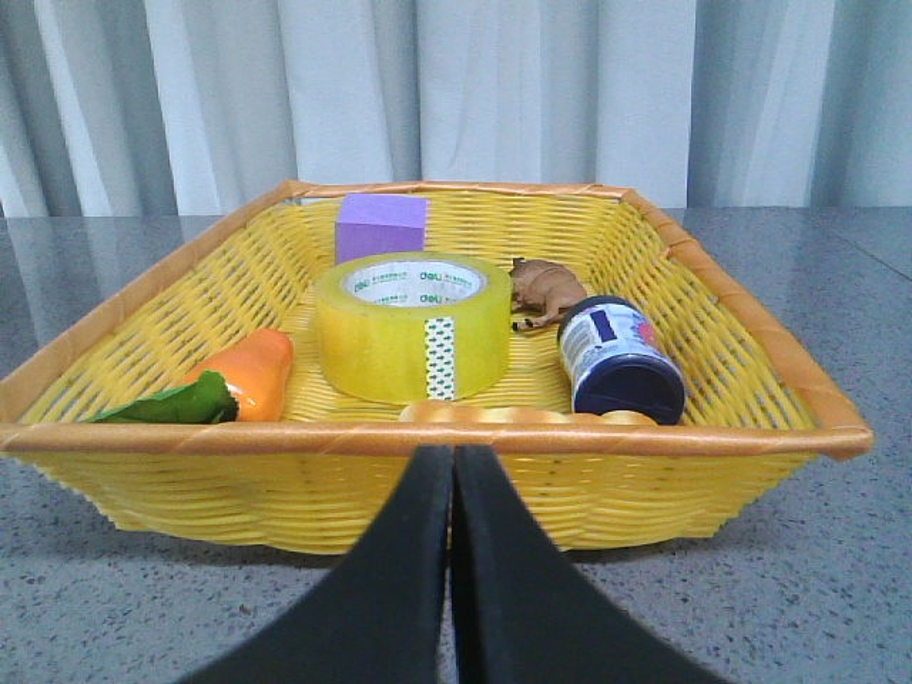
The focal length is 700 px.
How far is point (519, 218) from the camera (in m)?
0.566
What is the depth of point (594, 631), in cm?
6.4
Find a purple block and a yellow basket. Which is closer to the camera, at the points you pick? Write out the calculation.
Purple block: pixel (375, 224), depth ≈ 46.7 cm
Yellow basket: pixel (299, 483), depth ≈ 23.0 cm
Compare the depths: 23.0 < 46.7
Closer to the camera: yellow basket
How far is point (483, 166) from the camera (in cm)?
73.7
